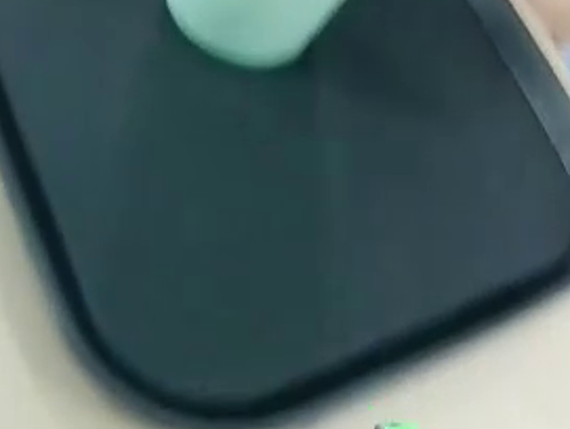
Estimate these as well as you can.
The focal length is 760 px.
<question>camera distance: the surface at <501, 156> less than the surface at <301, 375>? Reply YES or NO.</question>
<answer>NO.</answer>
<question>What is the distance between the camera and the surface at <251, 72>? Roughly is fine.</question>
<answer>0.30 m.</answer>
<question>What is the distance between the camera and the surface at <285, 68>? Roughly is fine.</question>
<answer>0.31 m.</answer>
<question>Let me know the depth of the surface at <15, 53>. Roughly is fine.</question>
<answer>0.27 m.</answer>
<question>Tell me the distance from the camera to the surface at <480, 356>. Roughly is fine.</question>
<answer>0.29 m.</answer>
